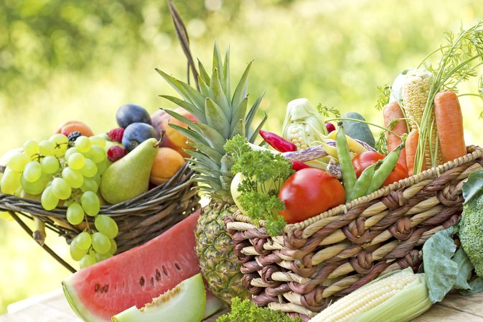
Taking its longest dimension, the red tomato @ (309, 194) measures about 79 millimetres.
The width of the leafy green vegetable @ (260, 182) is 67 millimetres.
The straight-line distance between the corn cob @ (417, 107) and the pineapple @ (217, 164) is 278 millimetres.
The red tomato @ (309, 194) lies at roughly 988 millimetres from the camera.
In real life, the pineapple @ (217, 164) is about 350 millimetres long.
